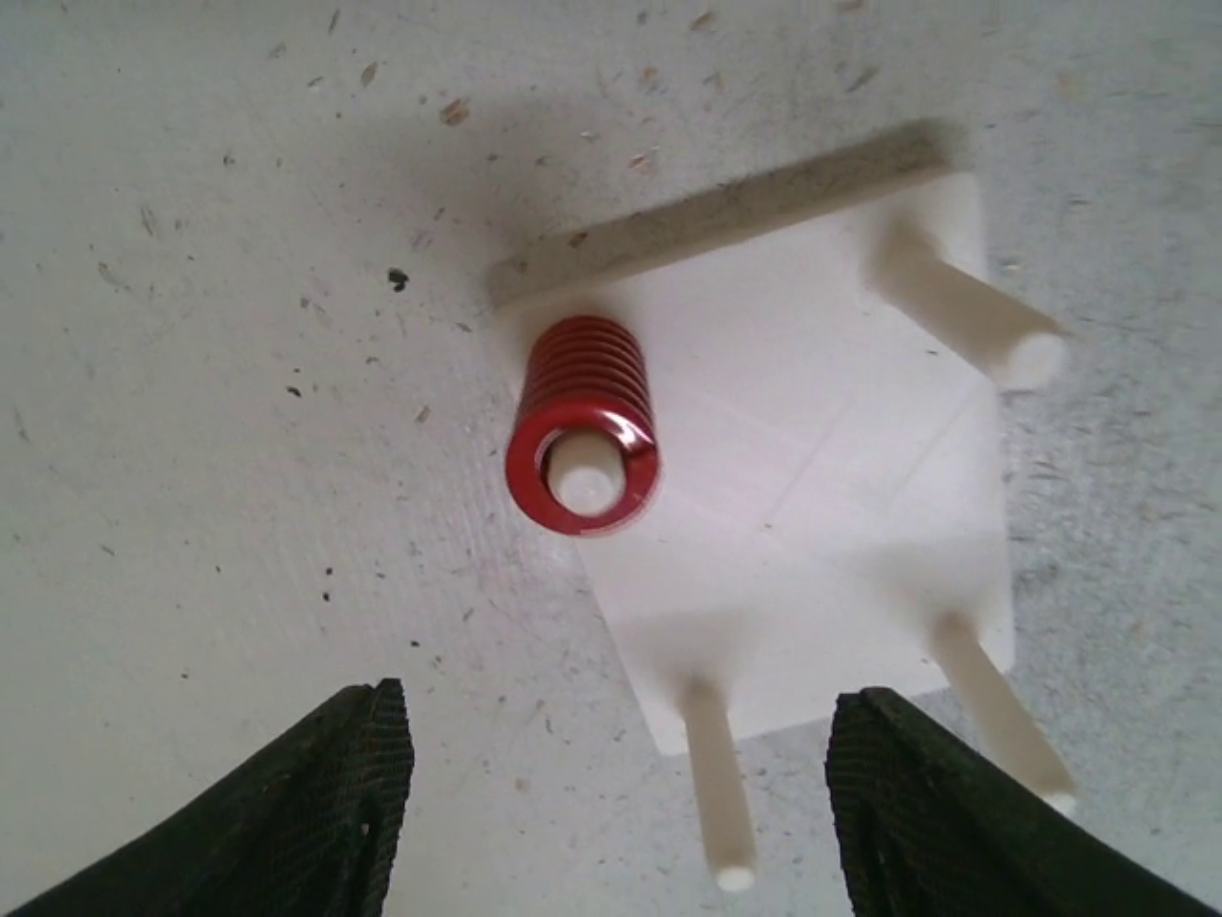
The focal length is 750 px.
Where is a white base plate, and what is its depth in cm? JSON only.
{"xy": [825, 514], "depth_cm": 20.9}
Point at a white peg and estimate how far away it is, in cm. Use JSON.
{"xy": [1016, 744], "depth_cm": 18.6}
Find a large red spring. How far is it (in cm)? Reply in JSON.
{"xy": [583, 463], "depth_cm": 13.3}
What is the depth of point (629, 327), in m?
0.182
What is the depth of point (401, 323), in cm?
19.3
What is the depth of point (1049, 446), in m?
0.218
